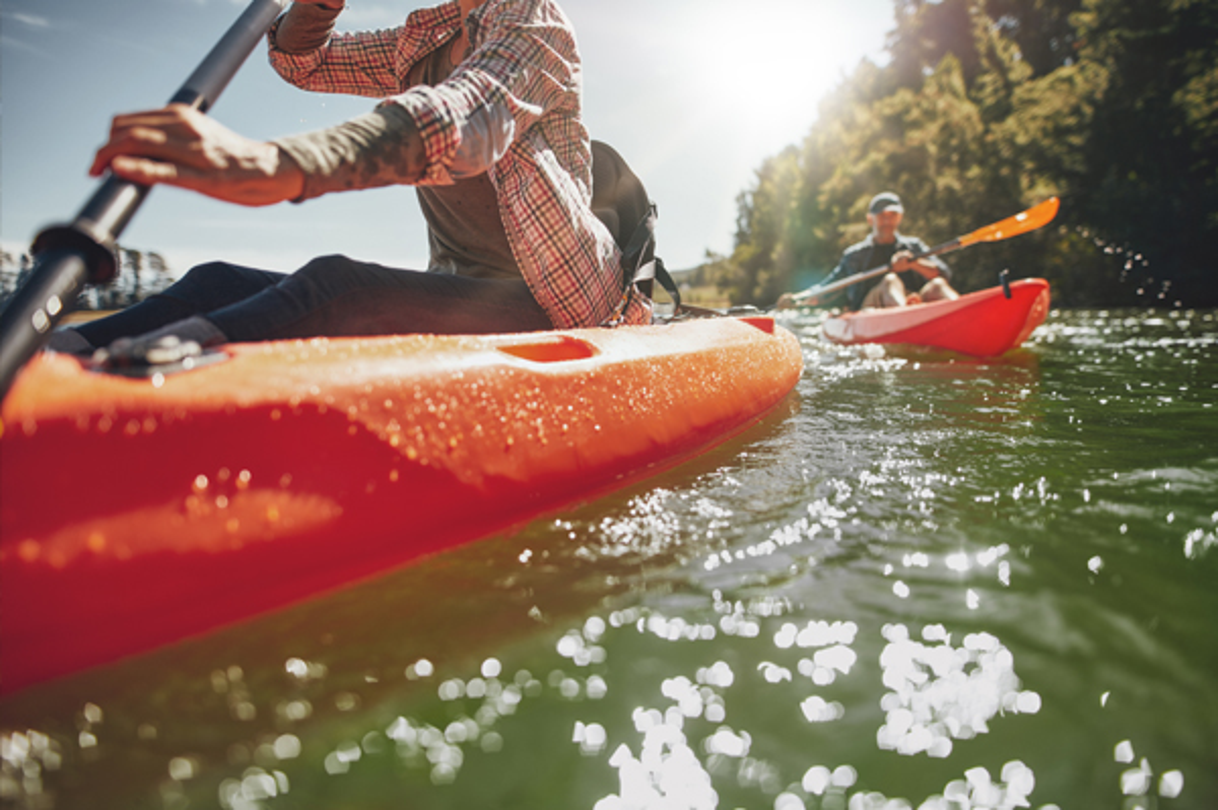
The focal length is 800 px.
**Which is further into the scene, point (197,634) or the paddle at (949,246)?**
paddle at (949,246)

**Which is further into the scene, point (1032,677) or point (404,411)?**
point (404,411)

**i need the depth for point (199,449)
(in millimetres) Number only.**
1158

